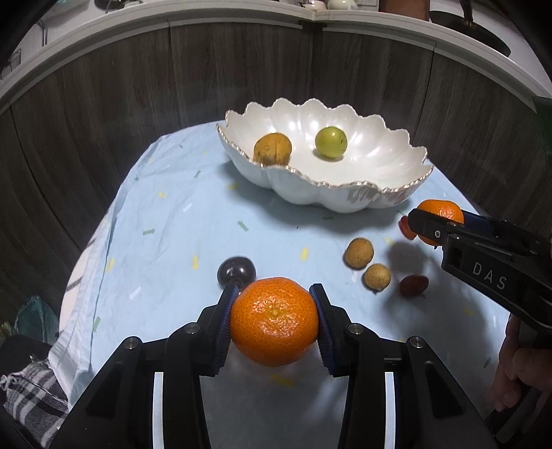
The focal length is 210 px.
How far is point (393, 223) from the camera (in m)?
0.218
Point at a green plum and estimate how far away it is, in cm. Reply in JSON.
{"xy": [330, 141], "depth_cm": 26.9}
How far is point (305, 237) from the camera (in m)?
0.202
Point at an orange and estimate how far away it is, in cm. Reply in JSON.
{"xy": [275, 315], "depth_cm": 8.4}
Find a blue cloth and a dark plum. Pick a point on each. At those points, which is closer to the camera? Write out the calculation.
Blue cloth: pixel (183, 212), depth ≈ 21.8 cm
Dark plum: pixel (236, 270), depth ≈ 15.1 cm
Compare the depths: 15.1 < 21.8
Closer to the camera: dark plum
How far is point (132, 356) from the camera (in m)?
0.054
